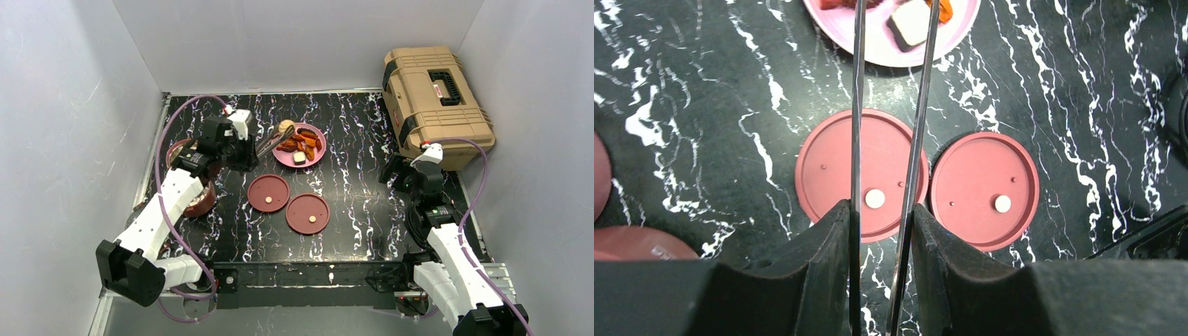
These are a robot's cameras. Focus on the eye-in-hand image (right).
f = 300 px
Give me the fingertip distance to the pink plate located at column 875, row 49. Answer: 22.3 centimeters
